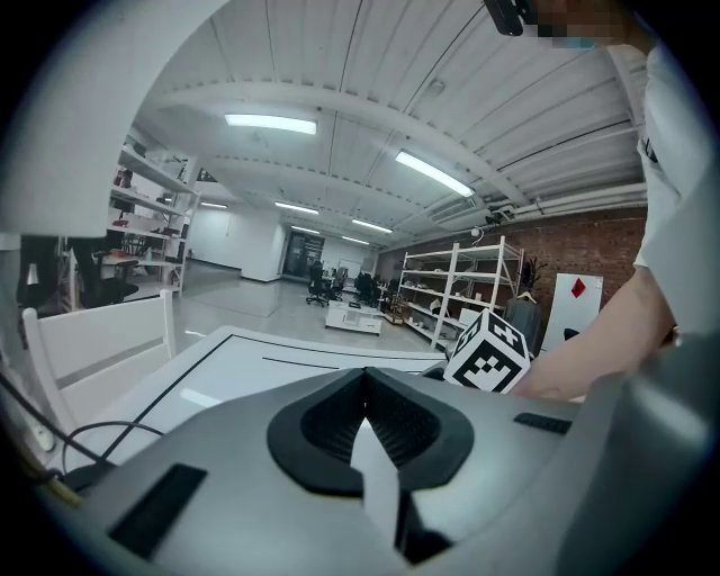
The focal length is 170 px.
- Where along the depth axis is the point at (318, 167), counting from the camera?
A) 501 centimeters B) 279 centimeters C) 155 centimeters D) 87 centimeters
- B) 279 centimeters
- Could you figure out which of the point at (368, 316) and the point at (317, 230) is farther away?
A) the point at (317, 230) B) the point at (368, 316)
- A) the point at (317, 230)
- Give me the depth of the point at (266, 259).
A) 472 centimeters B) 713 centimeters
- A) 472 centimeters
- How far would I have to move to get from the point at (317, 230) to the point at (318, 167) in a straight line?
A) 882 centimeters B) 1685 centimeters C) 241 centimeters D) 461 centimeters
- C) 241 centimeters
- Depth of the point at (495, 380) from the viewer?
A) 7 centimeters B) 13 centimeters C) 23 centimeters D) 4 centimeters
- B) 13 centimeters
